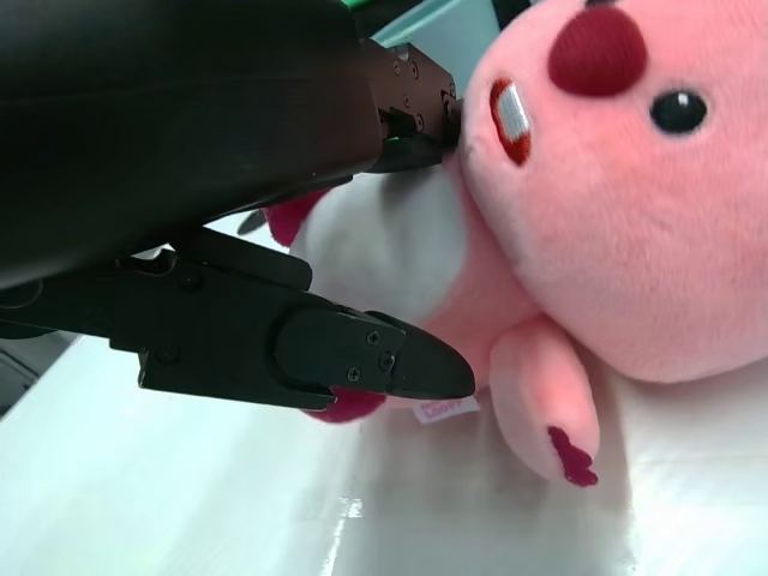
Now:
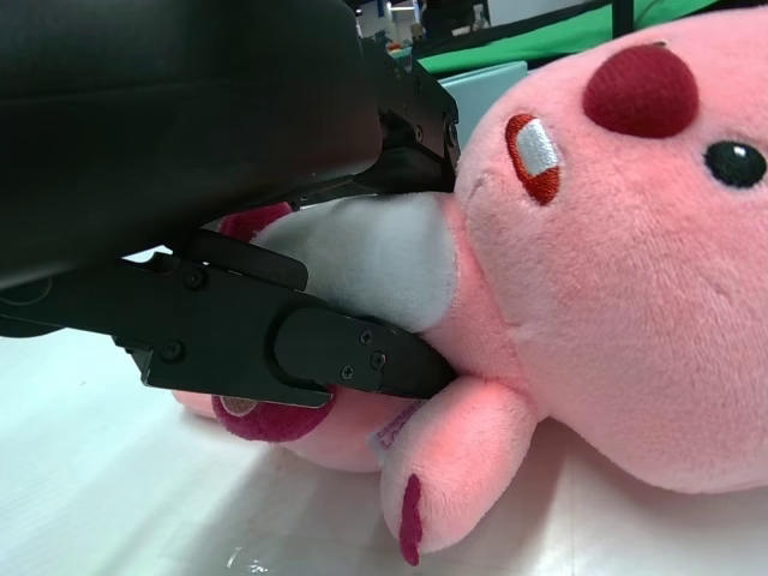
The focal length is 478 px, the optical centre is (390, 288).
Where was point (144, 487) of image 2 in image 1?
[256, 469]
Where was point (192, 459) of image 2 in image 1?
[286, 437]
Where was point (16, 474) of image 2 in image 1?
[148, 480]
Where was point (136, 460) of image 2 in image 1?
[240, 448]
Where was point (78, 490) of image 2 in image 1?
[204, 482]
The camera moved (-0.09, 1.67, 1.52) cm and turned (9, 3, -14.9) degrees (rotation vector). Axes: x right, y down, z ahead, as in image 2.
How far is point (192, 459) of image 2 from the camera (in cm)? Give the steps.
Match in image 1: (286, 437)
Lens distortion: small
With the camera's turn undone = (286, 437) rotated by (-9, -3, 14.9) degrees = (205, 488)
Disparity in y = 488 - 459 = 29 px
Pixels from centre = 488 - 288 = 200 px
Depth = (focal length * move down - pixels from centre * move ahead) / disparity = (478 * 1.67 - 200 * 1.52) / 29 = (798.26 - 304) / 29 = 494.26 / 29 = 17.0 cm
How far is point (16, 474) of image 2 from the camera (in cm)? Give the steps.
Match in image 1: (148, 480)
Lens distortion: small
With the camera's turn undone = (148, 480) rotated by (-9, -3, 14.9) degrees = (41, 499)
Disparity in x = 41 - 16 = 25 px
Pixels from centre = 41 - 390 = -349 px
Depth = (focal length * move right - pixels from centre * move ahead) / disparity = (478 * (-0.09) - (-349) * 1.52) / 25 = (-43.02 - (-530.48)) / 25 = 487.46 / 25 = 19.5 cm
